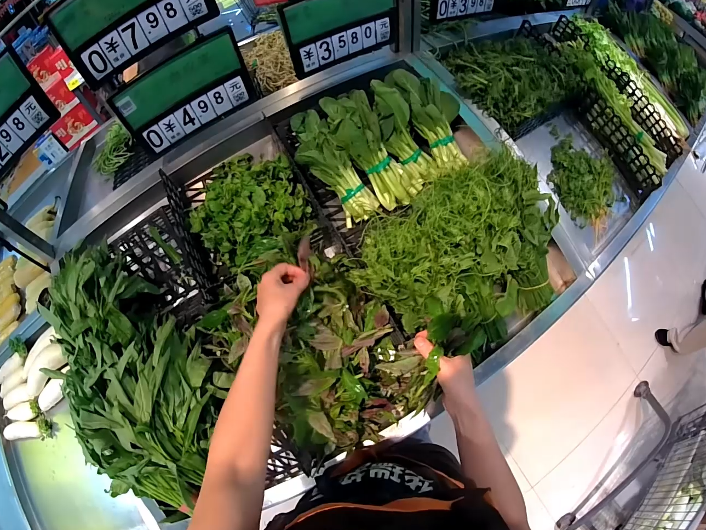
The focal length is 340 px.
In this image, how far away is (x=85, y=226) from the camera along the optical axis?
25.46 inches

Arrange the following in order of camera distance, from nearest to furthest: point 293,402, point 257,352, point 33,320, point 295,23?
point 257,352 < point 293,402 < point 295,23 < point 33,320

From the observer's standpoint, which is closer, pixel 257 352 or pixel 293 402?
pixel 257 352

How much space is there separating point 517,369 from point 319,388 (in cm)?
104.5

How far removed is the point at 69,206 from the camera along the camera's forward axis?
29.25 inches

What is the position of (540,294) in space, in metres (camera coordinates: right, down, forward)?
(0.400, 0.064, 0.637)

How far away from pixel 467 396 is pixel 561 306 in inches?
14.69

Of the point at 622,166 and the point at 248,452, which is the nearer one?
the point at 248,452

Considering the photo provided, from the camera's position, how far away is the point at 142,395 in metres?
0.433

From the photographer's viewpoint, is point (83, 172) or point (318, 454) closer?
point (318, 454)

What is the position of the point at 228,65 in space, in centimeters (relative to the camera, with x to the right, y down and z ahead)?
(-25.0, -40.0, 55.7)

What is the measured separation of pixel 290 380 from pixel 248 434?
163mm

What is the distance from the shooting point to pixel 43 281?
0.680 meters

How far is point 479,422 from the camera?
387 millimetres

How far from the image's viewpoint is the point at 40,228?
0.743 meters

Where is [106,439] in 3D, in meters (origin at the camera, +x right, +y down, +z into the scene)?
(-0.406, 0.293, 0.390)

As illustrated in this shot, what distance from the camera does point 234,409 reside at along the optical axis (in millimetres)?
368

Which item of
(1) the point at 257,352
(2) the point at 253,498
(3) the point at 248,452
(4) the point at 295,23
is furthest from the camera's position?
(4) the point at 295,23

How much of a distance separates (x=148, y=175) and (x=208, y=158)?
0.154 meters

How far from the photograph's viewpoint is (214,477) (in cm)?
29.0

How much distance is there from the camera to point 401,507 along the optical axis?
0.258 meters

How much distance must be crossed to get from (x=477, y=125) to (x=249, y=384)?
0.723m

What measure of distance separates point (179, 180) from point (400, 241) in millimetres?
560
